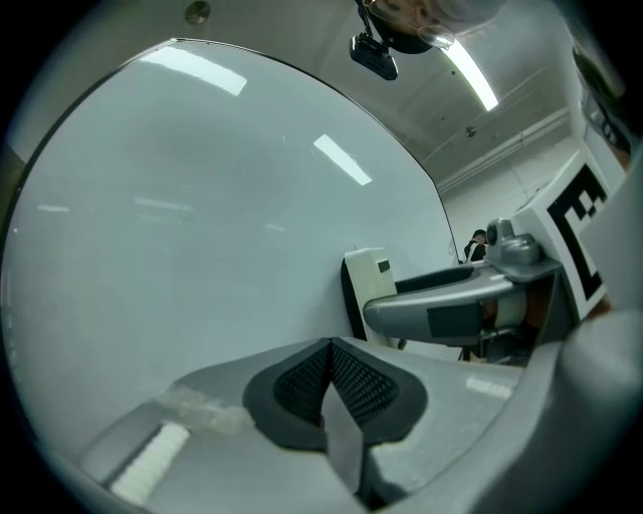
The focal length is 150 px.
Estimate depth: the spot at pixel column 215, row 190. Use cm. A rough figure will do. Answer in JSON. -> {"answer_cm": 12}
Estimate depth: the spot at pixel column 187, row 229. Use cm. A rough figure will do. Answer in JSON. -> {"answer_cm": 10}
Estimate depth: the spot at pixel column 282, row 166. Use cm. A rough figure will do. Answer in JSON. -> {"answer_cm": 17}
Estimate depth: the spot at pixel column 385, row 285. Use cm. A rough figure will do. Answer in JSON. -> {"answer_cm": 12}
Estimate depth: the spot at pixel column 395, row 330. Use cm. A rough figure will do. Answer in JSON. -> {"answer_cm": 9}
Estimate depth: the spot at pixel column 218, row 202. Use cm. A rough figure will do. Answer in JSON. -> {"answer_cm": 12}
